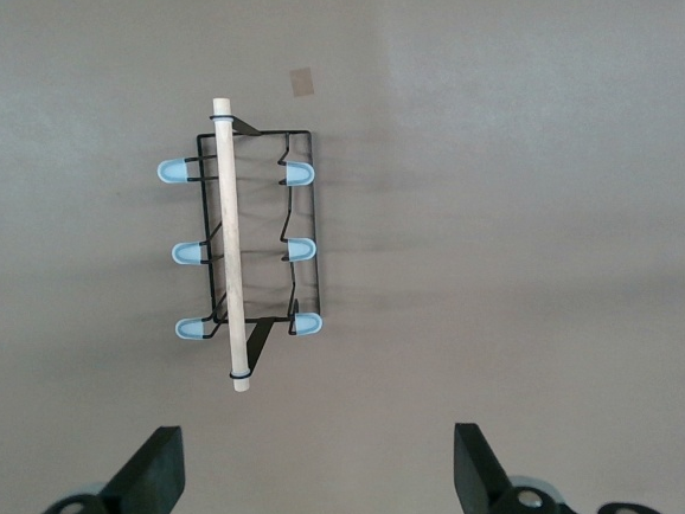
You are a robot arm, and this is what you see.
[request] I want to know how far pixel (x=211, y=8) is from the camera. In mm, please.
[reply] Measured from the camera, pixel (x=211, y=8) is 513 mm away.
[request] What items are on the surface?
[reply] Black wire rack, pale wooden rod, small tan patch
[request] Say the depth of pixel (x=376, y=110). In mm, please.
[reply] Pixel (x=376, y=110) appears at a camera distance of 537 mm.
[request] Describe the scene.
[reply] A black wire frame with light blue tips sits on a plain greyish-beige surface, with a pale wooden rod running along it. A small tan patch is near the top, and dark gripper fingers show at the bottom edge.
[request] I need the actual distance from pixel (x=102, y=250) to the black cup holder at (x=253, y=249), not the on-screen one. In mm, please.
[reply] distance from pixel (x=102, y=250) to the black cup holder at (x=253, y=249) is roughly 182 mm
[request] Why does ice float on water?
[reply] Ice is less dense than liquid water.
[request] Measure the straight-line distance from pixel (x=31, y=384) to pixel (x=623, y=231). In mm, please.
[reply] The direct distance between pixel (x=31, y=384) and pixel (x=623, y=231) works out to 778 mm.
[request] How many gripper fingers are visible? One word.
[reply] Two
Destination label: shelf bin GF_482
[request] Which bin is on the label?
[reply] Shelf bin GF_482
